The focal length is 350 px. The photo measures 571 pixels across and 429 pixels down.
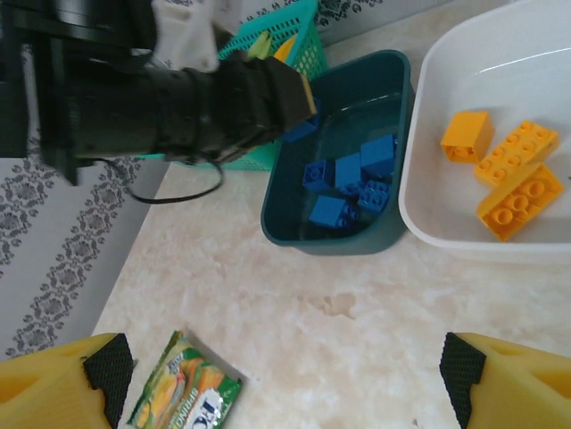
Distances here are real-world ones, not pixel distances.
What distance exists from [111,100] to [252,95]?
91mm

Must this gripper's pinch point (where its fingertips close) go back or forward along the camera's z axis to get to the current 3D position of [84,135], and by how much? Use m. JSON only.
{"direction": "forward", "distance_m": 0.094}

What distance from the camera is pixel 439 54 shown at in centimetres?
36.5

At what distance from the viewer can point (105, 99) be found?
0.624ft

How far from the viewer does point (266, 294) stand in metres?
0.442

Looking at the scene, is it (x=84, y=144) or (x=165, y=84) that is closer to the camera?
(x=84, y=144)

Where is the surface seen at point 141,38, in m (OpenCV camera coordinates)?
(-0.078, -0.097, 0.189)

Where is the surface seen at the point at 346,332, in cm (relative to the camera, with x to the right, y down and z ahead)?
(6.2, 11.6, 35.4)

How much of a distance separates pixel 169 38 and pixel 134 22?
0.079 m

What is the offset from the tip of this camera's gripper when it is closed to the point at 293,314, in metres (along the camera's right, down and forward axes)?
(0.008, 0.075, 0.311)

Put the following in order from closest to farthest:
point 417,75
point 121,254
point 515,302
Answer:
point 515,302 → point 417,75 → point 121,254

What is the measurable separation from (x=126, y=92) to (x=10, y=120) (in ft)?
0.192

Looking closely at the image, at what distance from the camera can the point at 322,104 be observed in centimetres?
48.7

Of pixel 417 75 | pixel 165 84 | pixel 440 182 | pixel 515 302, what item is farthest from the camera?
pixel 417 75

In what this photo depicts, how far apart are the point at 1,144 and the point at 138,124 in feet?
0.218

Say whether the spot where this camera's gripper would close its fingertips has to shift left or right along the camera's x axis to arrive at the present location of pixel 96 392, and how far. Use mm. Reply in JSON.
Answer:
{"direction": "left", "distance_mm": 43}

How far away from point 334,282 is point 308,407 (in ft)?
0.420

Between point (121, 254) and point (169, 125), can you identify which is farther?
point (121, 254)

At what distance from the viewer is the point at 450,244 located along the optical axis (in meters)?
0.264

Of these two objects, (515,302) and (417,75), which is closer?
(515,302)

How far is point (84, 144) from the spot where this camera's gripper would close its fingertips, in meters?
0.165

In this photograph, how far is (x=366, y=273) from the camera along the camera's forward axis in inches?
14.55

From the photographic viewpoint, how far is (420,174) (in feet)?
1.074

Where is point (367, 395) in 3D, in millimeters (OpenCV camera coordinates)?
(74, 160, 316)

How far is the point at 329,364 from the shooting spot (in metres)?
0.351

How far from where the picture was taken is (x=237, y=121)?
25.1cm

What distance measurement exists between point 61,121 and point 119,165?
0.623 metres
